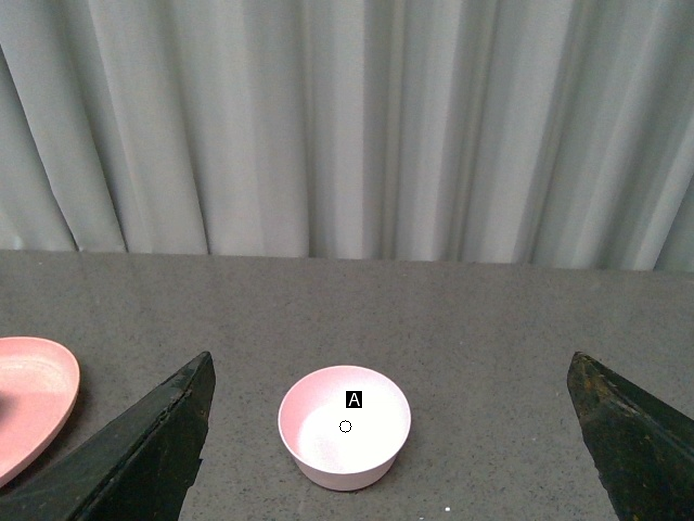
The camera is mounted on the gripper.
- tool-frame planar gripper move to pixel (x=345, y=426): 11 millimeters to the left, 291 millimeters down
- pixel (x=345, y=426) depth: 439 millimeters
